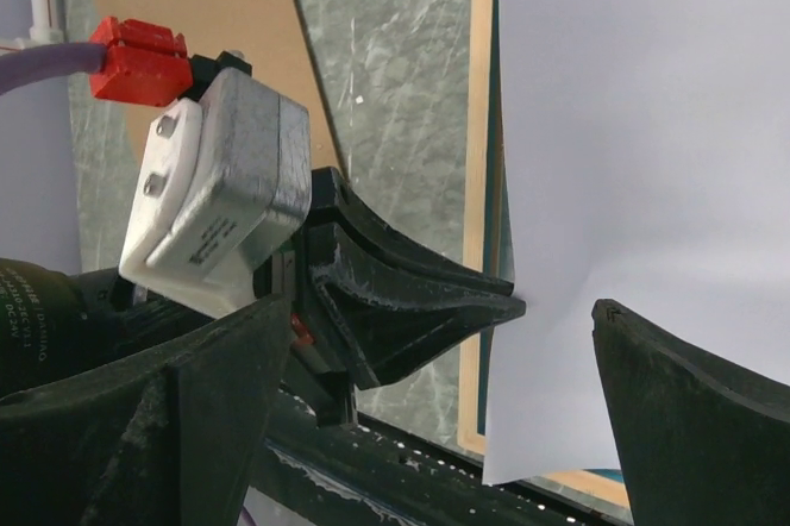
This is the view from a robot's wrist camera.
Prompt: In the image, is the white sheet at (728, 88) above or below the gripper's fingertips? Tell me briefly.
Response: In the image, the white sheet at (728, 88) is above the gripper's fingertips.

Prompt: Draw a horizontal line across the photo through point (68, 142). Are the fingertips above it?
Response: No.

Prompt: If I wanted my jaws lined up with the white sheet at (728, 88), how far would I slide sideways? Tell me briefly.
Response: From here, 14.2 cm right.

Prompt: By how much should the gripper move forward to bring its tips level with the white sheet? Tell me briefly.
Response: 14.7 cm ahead.

